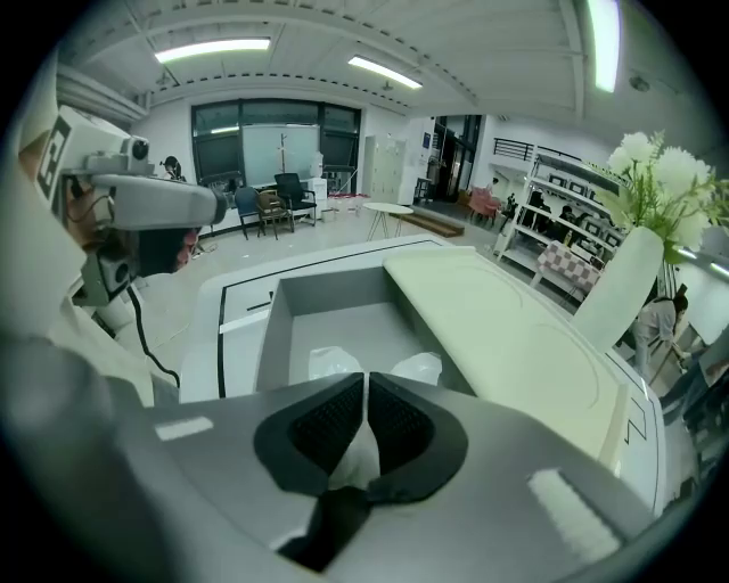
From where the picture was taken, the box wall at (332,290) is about 19 centimetres away.
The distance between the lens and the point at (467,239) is 304 centimetres.
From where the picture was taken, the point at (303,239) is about 253 centimetres away.
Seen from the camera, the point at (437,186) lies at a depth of 447 centimetres.
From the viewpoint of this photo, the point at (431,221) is 341 centimetres away.
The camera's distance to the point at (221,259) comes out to 205 centimetres.
